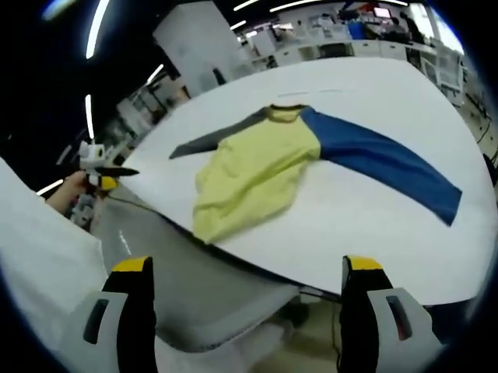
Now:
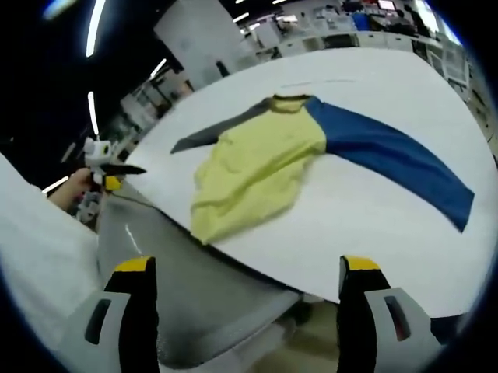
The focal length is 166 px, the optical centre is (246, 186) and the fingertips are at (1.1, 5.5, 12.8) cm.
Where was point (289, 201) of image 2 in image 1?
[287, 202]
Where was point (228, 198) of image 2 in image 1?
[230, 200]
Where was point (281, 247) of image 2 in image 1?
[280, 244]
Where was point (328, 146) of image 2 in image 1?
[323, 152]
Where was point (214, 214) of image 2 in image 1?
[216, 216]
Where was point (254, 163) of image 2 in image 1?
[253, 168]
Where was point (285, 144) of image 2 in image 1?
[282, 151]
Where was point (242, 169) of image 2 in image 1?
[241, 174]
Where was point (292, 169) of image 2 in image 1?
[289, 173]
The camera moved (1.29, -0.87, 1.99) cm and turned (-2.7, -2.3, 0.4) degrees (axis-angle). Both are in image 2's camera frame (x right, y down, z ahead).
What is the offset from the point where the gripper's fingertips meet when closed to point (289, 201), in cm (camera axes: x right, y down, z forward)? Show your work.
Same point in image 1: (287, 202)
Lens distortion: small
With the camera's turn undone = (287, 202) rotated by (2.7, 2.3, -0.4) degrees = (294, 194)
Disparity in y = 194 - 201 = -7 px, too small to triangulate
Estimated depth ≈ 24.0 cm
Right of the camera ≈ 6.4 cm
Down from the camera ≈ 2.2 cm
From the fingertips = (right, down, depth) - fingertips = (6.4, 2.2, 24.0) - (1.1, 5.5, 12.8) = (5.3, -3.3, 11.2) cm
Would closing now pinch that exact spot? no
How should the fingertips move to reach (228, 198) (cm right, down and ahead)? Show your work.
Same point in image 1: (230, 200)
Lens distortion: small
With the camera's turn undone = (230, 200) rotated by (2.7, 2.3, -0.4) degrees = (237, 192)
Disparity in x = 237 - 228 = 9 px, too small to triangulate
Estimated depth ≈ 28.6 cm
Right of the camera = (x - centre x) × depth / focal length = (228 - 246) × 28.6 / 166 = -3.1 cm
Down from the camera = (y - centre y) × depth / focal length = (198 - 186) × 28.6 / 166 = 2.1 cm
From the fingertips = (right, down, depth) - fingertips = (-3.1, 2.1, 28.6) - (1.1, 5.5, 12.8) = (-4.2, -3.4, 15.8) cm
Would closing now pinch that exact spot? no
